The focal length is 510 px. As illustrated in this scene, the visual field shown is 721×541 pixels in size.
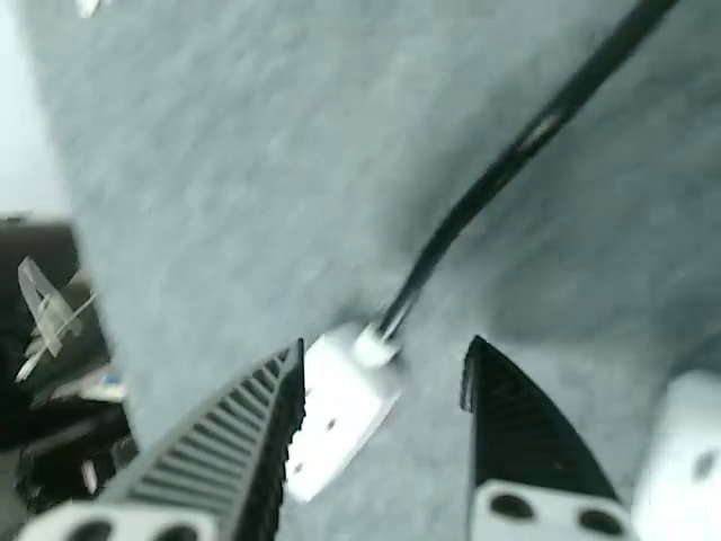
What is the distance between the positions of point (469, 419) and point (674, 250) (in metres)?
0.071

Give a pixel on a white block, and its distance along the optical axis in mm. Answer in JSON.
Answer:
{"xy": [338, 411], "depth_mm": 153}

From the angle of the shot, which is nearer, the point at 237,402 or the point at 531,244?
the point at 237,402

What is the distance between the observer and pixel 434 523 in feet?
0.538

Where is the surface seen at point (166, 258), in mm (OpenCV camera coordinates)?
(-88, -6, 234)

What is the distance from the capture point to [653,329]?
11.8 cm

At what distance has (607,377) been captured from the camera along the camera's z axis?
126 mm

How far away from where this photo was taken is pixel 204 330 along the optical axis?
224mm

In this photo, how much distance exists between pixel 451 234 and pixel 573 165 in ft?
0.113

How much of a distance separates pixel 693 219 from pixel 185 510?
0.114 m

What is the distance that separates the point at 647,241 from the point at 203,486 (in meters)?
0.105

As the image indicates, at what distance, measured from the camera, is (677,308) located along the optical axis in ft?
0.375

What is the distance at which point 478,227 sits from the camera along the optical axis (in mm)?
140

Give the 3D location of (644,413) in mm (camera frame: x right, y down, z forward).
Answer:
(69, 34, 122)

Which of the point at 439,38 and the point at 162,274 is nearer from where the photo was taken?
the point at 439,38

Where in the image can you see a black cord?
(506, 169)

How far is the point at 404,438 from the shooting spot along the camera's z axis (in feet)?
0.545

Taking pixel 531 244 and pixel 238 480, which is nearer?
pixel 238 480

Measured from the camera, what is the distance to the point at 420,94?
0.145 meters
